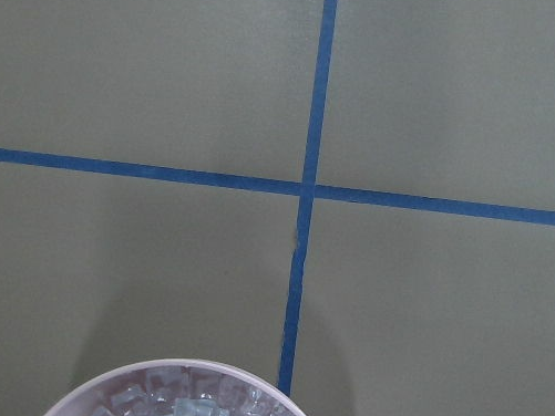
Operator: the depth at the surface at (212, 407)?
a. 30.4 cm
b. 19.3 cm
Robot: a. 30.4 cm
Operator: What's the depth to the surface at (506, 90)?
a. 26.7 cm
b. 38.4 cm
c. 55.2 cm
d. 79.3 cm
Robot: b. 38.4 cm
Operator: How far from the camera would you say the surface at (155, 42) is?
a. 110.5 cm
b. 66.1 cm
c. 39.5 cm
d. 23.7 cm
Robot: c. 39.5 cm
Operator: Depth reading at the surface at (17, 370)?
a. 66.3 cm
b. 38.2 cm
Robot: b. 38.2 cm
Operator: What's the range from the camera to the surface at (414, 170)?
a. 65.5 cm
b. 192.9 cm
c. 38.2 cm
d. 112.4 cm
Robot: c. 38.2 cm
